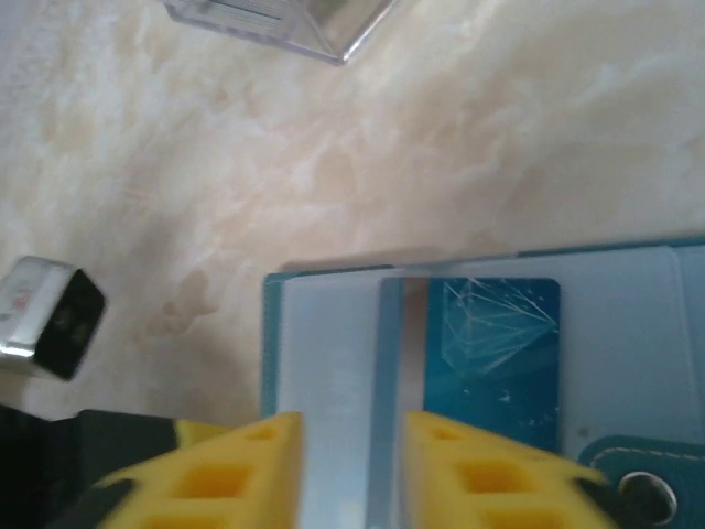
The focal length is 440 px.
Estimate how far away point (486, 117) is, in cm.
14.0
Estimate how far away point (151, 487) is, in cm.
6.2
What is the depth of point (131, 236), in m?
0.27
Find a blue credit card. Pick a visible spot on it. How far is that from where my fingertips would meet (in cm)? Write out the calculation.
Where the fingertips would meet: at (355, 433), depth ≈ 9.3 cm
Blue credit card: at (492, 330), depth ≈ 12.2 cm
Ahead = object depth - fingertip depth = 12.2 - 9.3 = 2.9 cm
Right of the fingertips ≈ 3.9 cm
Down from the fingertips ≈ -1.8 cm
Straight-line distance = √(ahead² + right² + down²) = √(2.9² + 3.9² + (-1.8)²) = 5.2 cm
